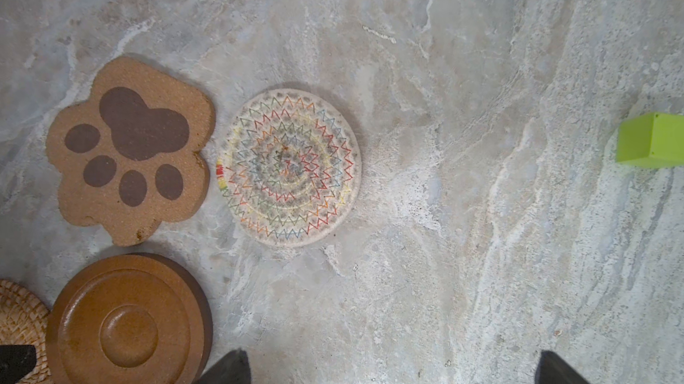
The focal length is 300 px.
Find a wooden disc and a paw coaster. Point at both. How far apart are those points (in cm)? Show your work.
Wooden disc: pixel (130, 322), depth ≈ 22.1 cm
Paw coaster: pixel (124, 144), depth ≈ 22.4 cm
Difference in the image plane ≈ 12.3 cm
Depth difference = 22.4 − 22.1 = 0.3 cm
Total distance = √(difference in the image plane² + depth difference²) = √(12.3² + 0.3²) = 12.3 cm
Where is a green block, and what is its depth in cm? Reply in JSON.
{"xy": [658, 138], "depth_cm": 20.2}
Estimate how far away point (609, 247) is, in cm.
23.1
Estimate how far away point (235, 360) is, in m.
0.09
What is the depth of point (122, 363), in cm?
22.0
